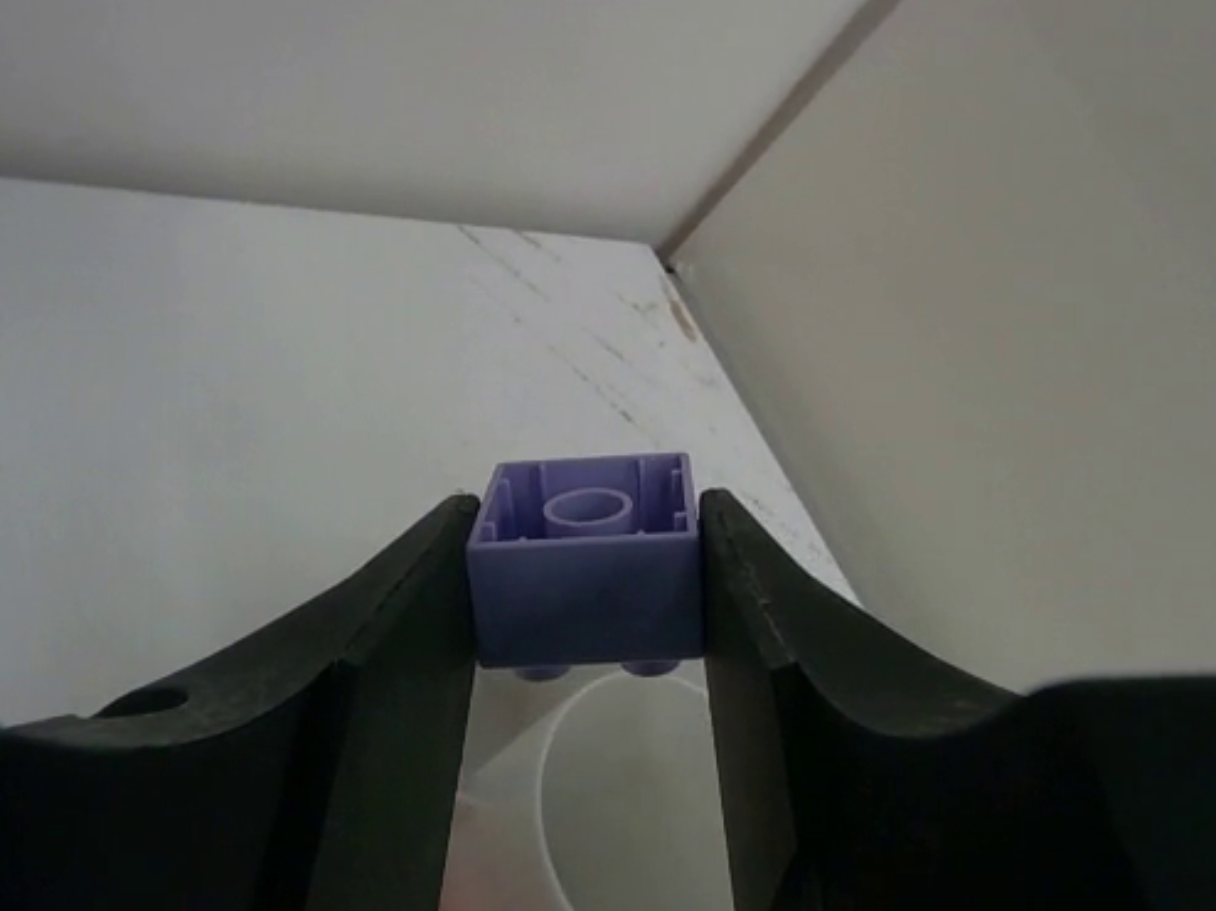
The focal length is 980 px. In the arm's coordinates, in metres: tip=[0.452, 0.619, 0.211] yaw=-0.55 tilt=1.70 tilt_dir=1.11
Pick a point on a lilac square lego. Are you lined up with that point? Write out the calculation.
Lilac square lego: pixel (584, 560)
Spot straight below the gripper: (591, 514)
Error right in the image ≈ -0.006 m
Error up in the image ≈ -0.018 m
Image right, in the arm's axes = (cos(yaw), sin(yaw)) = (cos(-0.55), sin(-0.55)) = (0.853, -0.523)
Image up, in the arm's axes = (-sin(yaw), cos(yaw)) = (0.523, 0.853)
Move = error right * image right + error up * image up = -0.006 * (0.853, -0.523) + (-0.018) * (0.523, 0.853) = (-0.015, -0.012) m
New position = tip + move = (0.452, 0.619) + (-0.015, -0.012) = (0.437, 0.607) m
Length of the move = sqrt((-0.015)^2 + (-0.012)^2) = 0.019 m
Lined up (within 0.02 m)? 0.019 < 0.02, so yes
